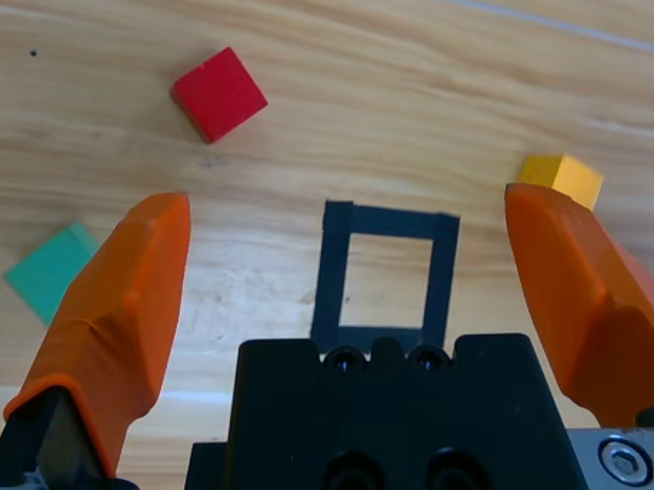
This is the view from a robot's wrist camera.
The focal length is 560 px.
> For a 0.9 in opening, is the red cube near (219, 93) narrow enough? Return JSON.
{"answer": false}
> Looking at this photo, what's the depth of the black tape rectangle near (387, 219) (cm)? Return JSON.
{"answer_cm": 38.9}
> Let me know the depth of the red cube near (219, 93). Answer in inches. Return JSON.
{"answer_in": 12.4}
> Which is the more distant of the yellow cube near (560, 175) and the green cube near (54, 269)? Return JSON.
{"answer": "yellow cube"}
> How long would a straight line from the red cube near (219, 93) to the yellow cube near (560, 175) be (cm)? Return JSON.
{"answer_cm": 23.6}
